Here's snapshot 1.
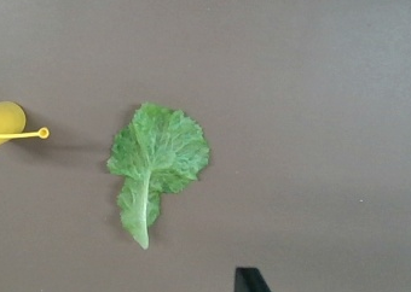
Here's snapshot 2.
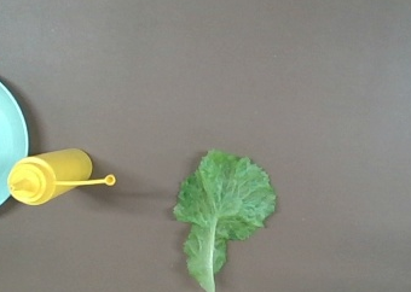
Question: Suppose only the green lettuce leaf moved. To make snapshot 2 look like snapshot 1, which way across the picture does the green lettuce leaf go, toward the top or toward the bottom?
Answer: toward the top

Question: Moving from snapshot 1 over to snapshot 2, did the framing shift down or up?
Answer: up

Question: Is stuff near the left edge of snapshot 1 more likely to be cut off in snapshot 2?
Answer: no

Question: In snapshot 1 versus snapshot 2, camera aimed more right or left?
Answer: right

